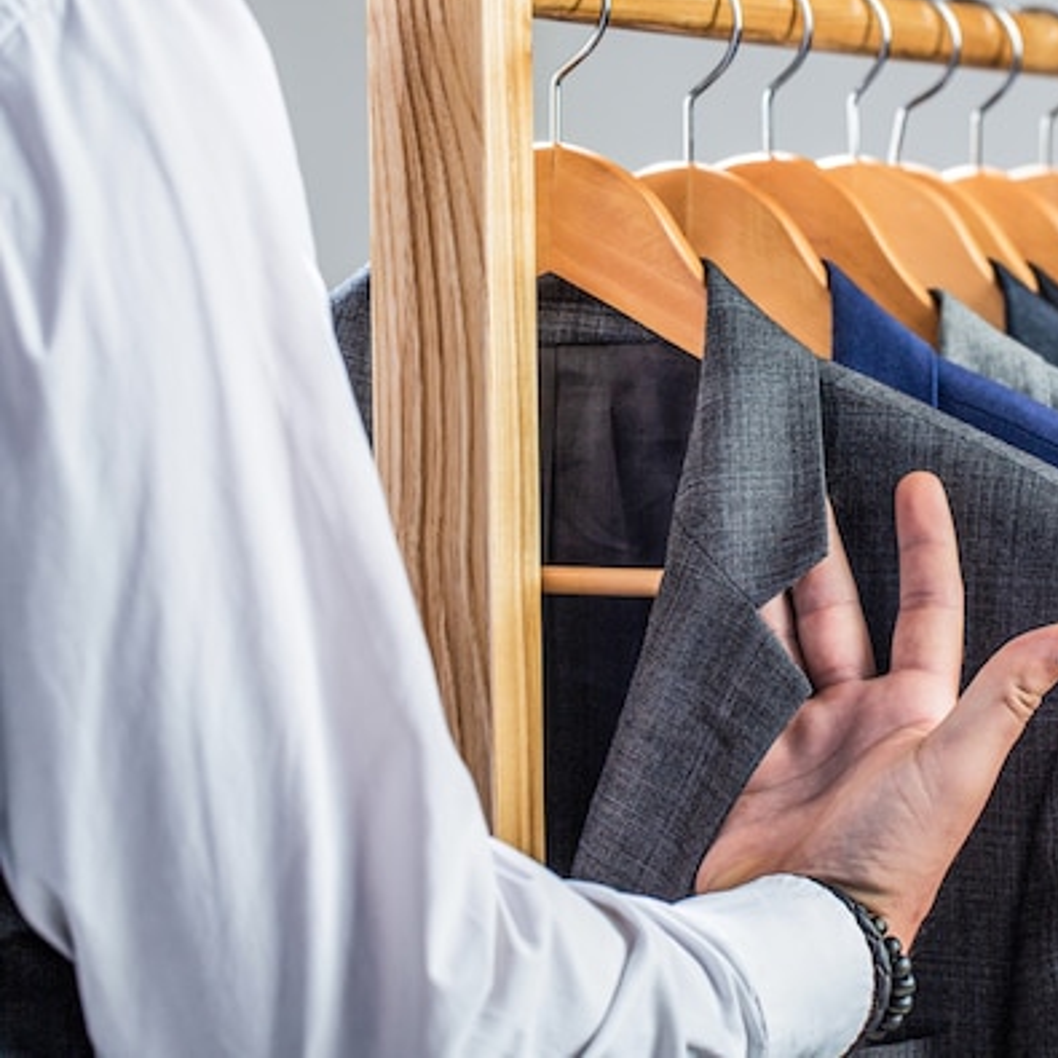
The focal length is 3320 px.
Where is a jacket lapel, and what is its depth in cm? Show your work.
Pixel: (713, 606)
Opposite edges: (649, 890), (778, 328)
Span in the image = sqrt((778 - 649)^2 + (890 - 328)^2) = 577 px
True span ≈ 22.7 cm
Distance = focal length * true span / span in the image = 3320 * 22.7 / 577 = 130.6 cm
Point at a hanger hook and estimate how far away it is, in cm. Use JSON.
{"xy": [727, 54], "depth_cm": 147.7}
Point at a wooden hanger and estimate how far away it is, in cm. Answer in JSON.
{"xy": [745, 215], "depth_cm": 145.6}
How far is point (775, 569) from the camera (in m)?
1.31
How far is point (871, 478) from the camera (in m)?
1.35
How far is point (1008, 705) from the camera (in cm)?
117.2
